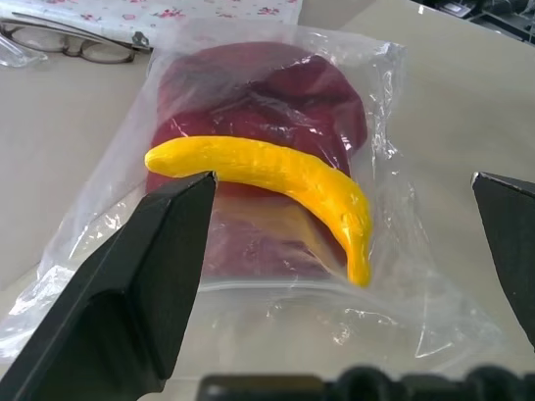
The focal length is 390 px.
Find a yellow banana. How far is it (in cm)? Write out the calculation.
Position in the image: (286, 171)
Opposite edges: (186, 137), (368, 238)
Size in pixels = √((368 - 186)² + (238 - 137)²) = 208 px
True size ≈ 11.2 cm
Depth = focal length · true size / size in pixels = 390 · 11.2 / 208 = 21.0 cm
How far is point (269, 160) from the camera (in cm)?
21.1
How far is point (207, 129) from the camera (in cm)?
24.1
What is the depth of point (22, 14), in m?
0.361
